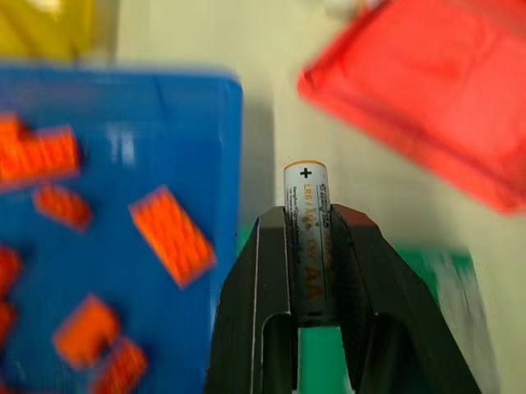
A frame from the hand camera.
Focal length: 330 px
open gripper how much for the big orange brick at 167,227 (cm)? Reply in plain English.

A gripper closing on the big orange brick at 167,227 needs an opening of about 3.1 cm.

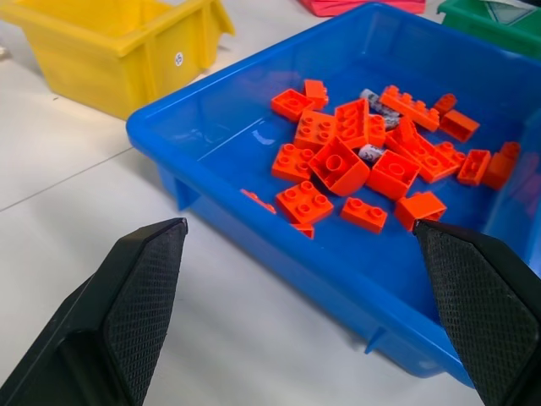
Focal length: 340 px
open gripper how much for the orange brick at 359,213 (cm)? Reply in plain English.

A gripper closing on the orange brick at 359,213 needs an opening of about 1.7 cm.

